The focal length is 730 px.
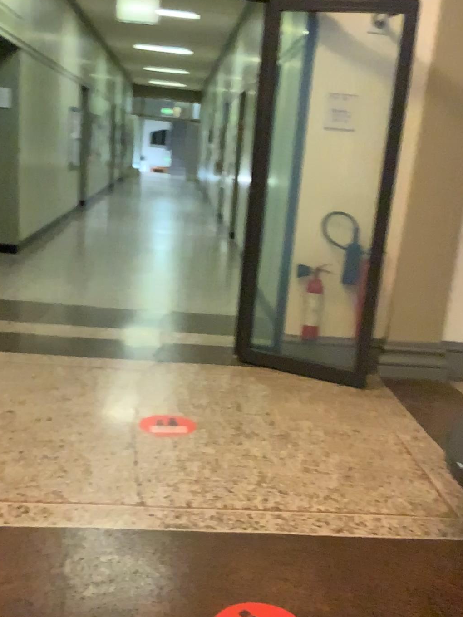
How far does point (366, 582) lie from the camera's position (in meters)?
2.46

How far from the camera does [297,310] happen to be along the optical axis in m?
4.96

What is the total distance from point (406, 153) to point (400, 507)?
2.54 meters

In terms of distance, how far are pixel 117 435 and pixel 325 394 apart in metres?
1.42

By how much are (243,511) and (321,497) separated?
380mm

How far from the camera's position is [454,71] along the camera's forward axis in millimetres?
4626

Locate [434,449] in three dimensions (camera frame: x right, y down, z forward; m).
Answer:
(1.04, 0.72, 3.66)

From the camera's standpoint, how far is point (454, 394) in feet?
14.5

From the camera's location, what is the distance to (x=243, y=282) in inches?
194

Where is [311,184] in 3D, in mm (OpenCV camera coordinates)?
(530, -818, 4830)

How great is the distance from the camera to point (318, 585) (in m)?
2.41

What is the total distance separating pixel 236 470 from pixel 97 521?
77cm

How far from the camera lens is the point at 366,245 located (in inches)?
192

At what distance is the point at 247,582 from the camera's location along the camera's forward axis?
2.40 meters

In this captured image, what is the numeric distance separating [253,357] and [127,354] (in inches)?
33.3

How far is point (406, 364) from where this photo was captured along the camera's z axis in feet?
16.0

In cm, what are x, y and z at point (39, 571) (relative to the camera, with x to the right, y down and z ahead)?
(-63, 86, 235)

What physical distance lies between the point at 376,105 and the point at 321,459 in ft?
8.02
